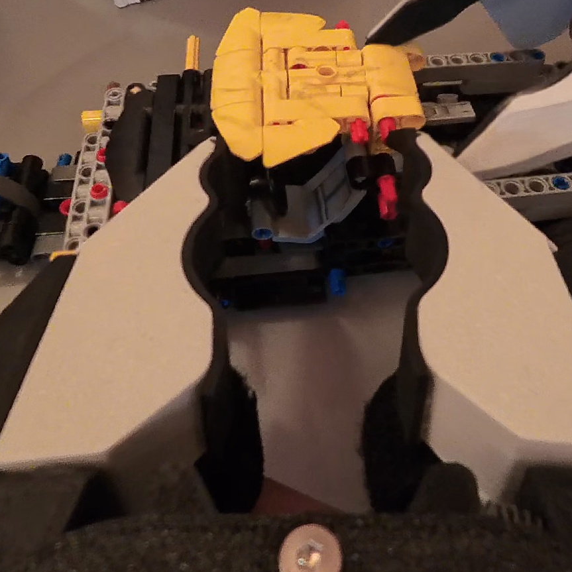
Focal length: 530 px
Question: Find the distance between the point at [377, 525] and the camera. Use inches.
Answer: 2.3 inches

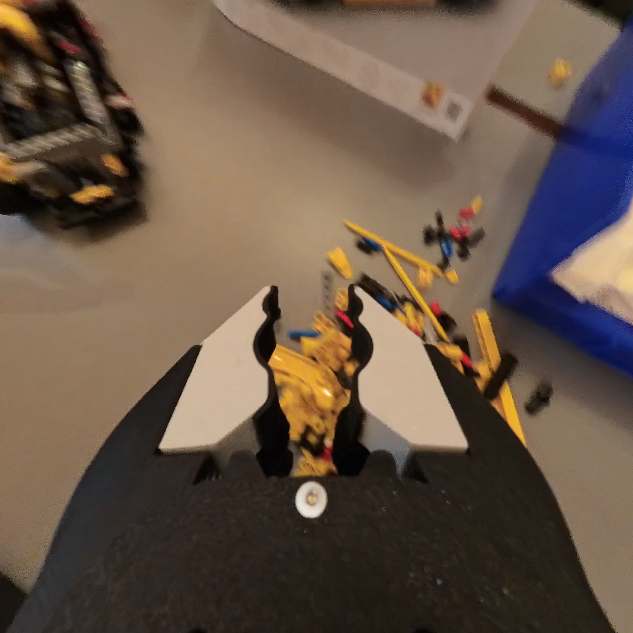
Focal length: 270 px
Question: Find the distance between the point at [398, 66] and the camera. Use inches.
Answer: 8.9 inches

